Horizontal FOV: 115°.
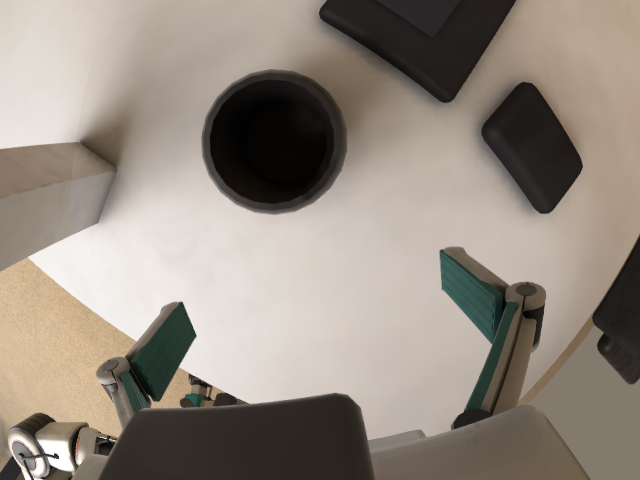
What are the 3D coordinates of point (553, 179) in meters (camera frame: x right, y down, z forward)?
(0.247, -0.064, 0.271)

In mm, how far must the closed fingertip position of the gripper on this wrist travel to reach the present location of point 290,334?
194

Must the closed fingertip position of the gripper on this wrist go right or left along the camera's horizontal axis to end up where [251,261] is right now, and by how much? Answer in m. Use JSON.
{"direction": "left", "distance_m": 0.065}

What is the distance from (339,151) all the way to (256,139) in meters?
0.111

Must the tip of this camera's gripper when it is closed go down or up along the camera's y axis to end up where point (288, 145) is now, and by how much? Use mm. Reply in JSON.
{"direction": "up", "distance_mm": 113}

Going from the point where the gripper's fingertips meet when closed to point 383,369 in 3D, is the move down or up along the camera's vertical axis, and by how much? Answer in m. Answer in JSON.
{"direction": "down", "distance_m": 0.128}

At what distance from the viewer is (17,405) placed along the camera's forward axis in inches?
55.35

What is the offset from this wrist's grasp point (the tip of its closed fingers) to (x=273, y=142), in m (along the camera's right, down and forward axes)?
(-0.036, -0.116, 0.097)

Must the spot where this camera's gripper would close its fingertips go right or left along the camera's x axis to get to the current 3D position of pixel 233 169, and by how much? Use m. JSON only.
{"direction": "left", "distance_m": 0.058}

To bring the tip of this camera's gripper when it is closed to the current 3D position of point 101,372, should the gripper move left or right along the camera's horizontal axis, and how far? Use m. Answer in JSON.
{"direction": "left", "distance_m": 0.088}

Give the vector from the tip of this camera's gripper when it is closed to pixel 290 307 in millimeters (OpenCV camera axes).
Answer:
(-27, 41, 166)

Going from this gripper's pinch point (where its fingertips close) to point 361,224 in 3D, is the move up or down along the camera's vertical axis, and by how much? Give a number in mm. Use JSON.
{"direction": "up", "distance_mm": 46}

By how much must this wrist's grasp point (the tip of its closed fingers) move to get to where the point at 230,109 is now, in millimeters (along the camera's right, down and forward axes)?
(-55, -118, 25)

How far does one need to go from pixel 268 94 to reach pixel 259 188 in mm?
72

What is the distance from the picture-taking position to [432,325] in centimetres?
34.9

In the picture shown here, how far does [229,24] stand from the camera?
250 mm

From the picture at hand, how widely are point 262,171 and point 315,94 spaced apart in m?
0.114

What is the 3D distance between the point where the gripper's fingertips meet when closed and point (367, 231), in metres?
0.158

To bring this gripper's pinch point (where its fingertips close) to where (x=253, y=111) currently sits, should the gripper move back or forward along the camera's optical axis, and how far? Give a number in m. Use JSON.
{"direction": "forward", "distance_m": 0.083}

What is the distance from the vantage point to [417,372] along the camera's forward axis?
14.55 inches
